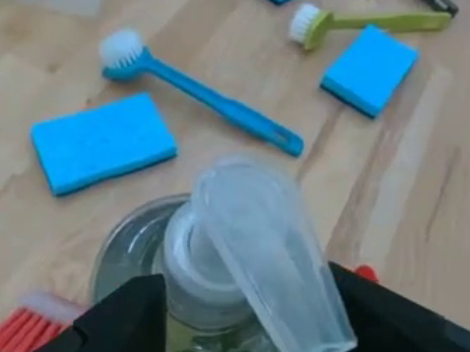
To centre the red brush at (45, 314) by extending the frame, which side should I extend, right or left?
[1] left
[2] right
[1]
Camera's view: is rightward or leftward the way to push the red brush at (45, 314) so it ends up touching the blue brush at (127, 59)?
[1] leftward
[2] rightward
[2]
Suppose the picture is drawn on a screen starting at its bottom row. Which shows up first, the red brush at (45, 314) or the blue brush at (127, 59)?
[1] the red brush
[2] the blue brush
[1]
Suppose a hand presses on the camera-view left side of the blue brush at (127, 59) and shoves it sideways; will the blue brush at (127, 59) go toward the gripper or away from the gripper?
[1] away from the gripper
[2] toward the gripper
[2]
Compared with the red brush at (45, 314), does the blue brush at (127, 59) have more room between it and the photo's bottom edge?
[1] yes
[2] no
[1]
